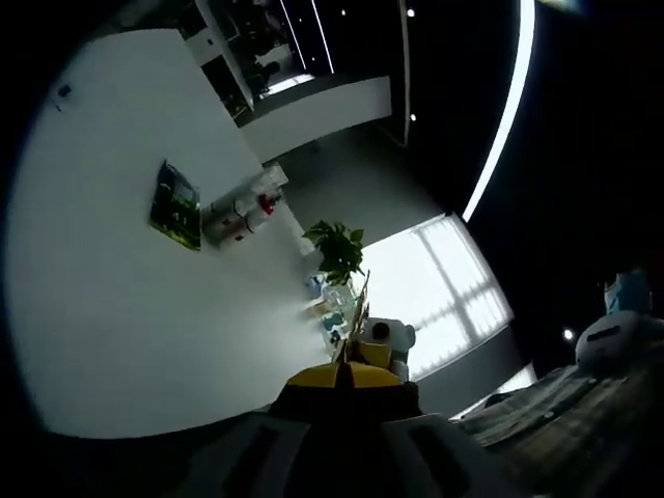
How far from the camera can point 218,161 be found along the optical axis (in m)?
0.528

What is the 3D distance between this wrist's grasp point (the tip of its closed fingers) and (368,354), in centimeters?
4.2

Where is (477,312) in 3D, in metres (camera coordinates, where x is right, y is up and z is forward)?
(1.672, -0.618, 2.277)

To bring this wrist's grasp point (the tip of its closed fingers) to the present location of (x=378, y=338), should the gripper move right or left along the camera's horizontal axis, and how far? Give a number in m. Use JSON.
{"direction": "right", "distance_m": 0.048}

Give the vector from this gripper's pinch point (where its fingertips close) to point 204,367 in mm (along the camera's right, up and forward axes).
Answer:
(-176, -86, 96)

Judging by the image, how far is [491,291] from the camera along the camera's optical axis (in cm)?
232.5

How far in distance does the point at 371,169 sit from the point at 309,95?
1.490 metres

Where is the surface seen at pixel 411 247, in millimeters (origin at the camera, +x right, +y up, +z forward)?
(885, 193, 2697)

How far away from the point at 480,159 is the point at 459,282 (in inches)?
61.06

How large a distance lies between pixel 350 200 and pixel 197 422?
3054 mm

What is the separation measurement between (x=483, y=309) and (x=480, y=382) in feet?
2.997

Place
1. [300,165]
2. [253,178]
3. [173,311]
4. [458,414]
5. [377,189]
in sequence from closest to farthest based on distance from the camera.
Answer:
[173,311] < [253,178] < [458,414] < [377,189] < [300,165]

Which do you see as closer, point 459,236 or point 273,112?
point 273,112

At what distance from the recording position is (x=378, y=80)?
2.091m

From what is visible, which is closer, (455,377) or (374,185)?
(455,377)

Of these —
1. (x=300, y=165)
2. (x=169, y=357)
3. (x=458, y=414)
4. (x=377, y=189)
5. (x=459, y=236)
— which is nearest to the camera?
(x=169, y=357)

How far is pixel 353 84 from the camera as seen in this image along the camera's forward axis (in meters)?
2.081

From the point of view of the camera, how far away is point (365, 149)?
3.301 meters

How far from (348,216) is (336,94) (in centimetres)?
167.5

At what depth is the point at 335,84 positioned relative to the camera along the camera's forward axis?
82.47 inches

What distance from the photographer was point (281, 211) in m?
1.227

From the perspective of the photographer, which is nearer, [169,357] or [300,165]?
[169,357]

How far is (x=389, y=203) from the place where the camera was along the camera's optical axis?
9.572ft

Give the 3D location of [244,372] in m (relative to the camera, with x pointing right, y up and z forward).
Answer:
(-0.158, -0.179, 0.298)

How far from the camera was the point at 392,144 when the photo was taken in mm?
3299

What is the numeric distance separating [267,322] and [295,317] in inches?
8.60

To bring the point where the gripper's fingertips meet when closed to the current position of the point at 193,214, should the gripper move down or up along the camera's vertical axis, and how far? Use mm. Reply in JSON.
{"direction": "up", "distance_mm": 139}
